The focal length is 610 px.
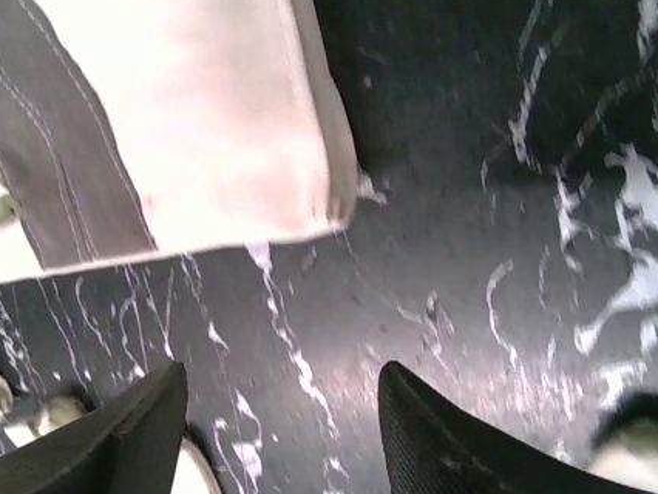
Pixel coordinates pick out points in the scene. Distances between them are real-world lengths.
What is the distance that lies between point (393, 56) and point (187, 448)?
193 mm

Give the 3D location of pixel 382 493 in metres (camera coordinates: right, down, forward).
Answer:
(0.021, 0.097, 0.234)

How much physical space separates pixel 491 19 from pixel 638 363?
0.333 feet

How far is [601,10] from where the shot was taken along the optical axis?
147 mm

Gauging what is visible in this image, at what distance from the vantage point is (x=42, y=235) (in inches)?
10.31

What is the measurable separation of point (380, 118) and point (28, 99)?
14.5 cm

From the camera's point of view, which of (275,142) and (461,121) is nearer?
(461,121)

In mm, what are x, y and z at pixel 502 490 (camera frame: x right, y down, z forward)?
(20, 29, 70)

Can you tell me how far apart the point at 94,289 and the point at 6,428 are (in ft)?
0.42

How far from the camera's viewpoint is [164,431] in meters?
0.12

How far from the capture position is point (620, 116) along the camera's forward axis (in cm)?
15.3

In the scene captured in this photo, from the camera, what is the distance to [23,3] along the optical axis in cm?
21.0

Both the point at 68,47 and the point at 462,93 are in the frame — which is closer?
the point at 462,93

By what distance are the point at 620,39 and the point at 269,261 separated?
0.12 metres

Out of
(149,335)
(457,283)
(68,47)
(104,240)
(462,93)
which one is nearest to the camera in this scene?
(462,93)

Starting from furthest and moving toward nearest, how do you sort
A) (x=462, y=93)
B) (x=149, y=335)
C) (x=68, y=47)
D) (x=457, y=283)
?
(x=149, y=335)
(x=68, y=47)
(x=457, y=283)
(x=462, y=93)

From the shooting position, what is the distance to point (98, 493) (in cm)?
7.9

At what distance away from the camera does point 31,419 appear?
320mm

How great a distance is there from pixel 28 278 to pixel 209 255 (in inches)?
4.70

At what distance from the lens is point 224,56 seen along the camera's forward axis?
7.41 inches

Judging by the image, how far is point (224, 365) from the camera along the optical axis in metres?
0.25

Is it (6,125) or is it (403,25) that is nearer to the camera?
(403,25)

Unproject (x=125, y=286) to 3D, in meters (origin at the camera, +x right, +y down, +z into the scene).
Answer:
(-0.088, 0.017, 0.258)
